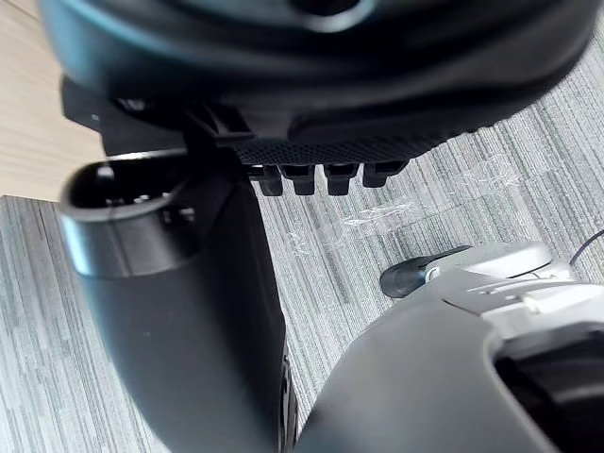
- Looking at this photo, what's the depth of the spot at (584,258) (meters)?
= 0.494
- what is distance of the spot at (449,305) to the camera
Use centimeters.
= 14.1
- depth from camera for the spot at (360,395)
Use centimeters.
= 9.8
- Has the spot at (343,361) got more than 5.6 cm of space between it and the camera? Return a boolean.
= True
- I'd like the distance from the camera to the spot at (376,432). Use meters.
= 0.073
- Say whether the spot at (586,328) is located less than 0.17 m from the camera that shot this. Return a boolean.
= True
